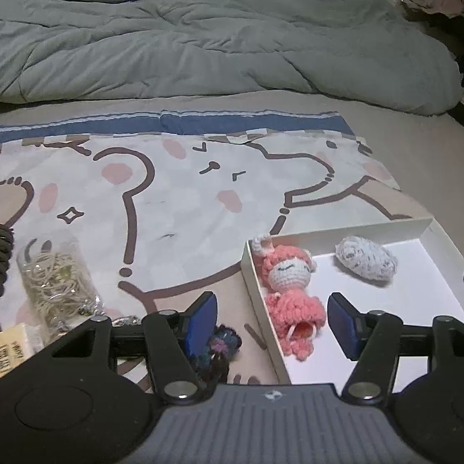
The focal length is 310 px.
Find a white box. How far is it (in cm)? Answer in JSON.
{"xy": [427, 288], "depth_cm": 41.7}
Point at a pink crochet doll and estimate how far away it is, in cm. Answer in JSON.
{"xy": [297, 314], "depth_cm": 29.0}
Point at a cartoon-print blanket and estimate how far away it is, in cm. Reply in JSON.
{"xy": [160, 213], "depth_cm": 38.1}
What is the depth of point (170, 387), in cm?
6.1
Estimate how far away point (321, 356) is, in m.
0.313
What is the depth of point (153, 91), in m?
0.582
